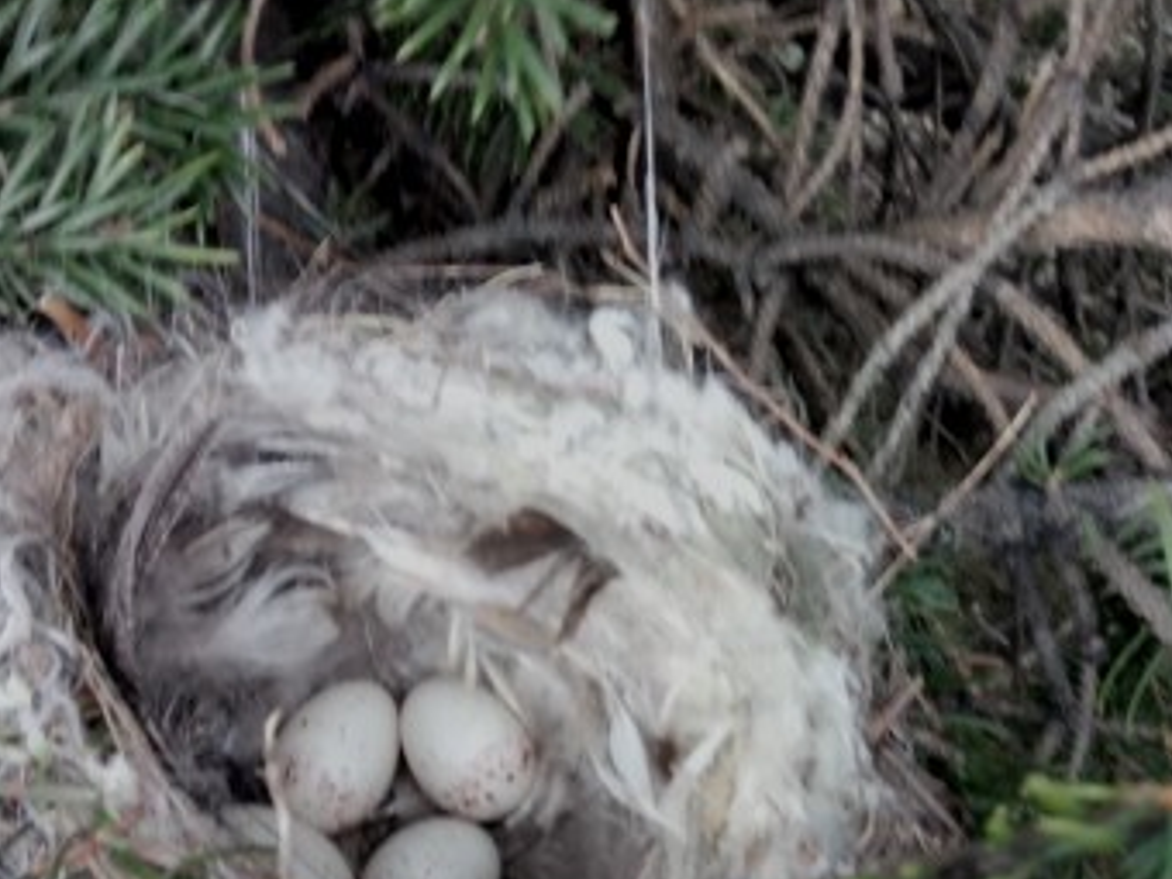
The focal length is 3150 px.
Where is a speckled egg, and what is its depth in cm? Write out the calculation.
Pixel: (336, 756)
Edges: (305, 818), (374, 684)
Size in pixels = sqrt((374 - 305)**2 + (818 - 684)**2) = 151 px
Actual size ~ 1.8 cm
Distance from the camera = focal length * actual size / size in pixels = 3150 * 1.8 / 151 = 37.5 cm
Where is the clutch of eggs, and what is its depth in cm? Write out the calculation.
Pixel: (360, 780)
Edges: (267, 753), (504, 818)
Size in pixels = sqrt((504 - 267)**2 + (818 - 753)**2) = 246 px
Actual size ~ 2.9 cm
Distance from the camera = focal length * actual size / size in pixels = 3150 * 2.9 / 246 = 37.1 cm
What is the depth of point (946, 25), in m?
0.36
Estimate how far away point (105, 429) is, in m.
0.34
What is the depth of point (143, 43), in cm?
32.0
